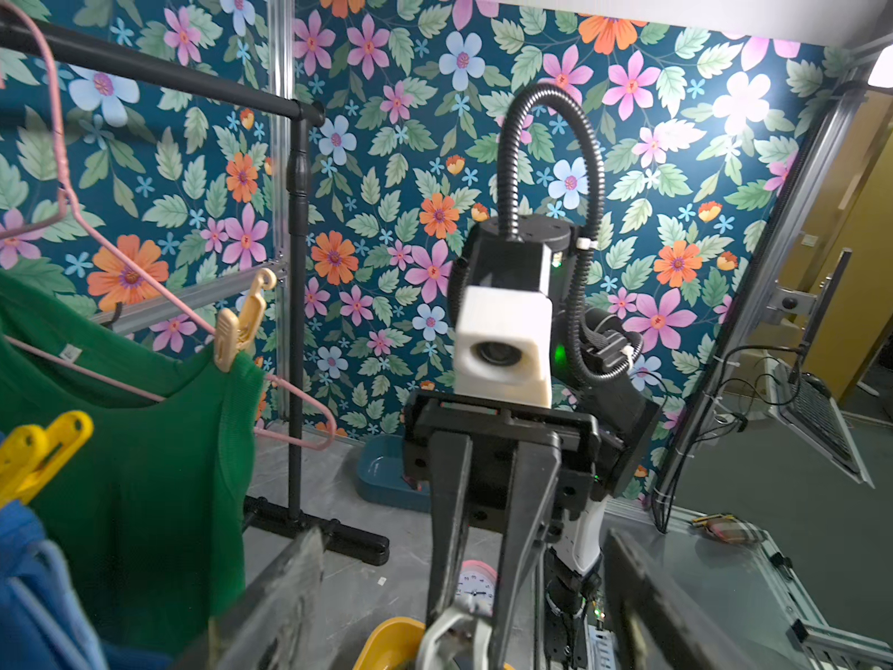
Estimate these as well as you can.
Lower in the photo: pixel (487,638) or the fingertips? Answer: Pixel (487,638)
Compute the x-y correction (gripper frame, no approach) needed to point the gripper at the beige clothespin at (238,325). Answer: 159mm to the left; 21mm down
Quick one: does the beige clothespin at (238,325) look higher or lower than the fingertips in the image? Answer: Higher
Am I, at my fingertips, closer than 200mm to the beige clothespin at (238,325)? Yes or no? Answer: No
